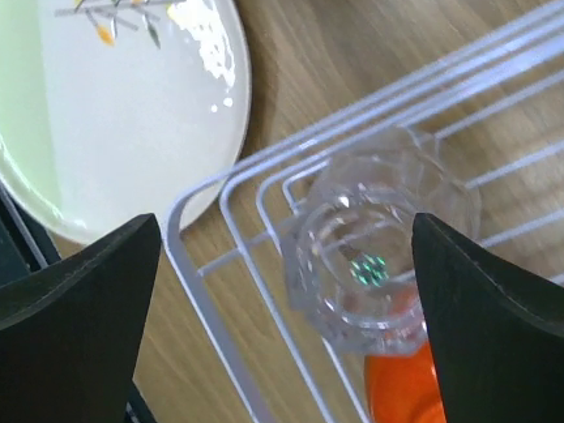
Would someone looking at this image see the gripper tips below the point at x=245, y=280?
no
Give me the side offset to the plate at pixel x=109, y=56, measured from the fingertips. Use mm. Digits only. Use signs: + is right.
-115
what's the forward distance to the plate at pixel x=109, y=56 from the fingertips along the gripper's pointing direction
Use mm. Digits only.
173
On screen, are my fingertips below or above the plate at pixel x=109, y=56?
below
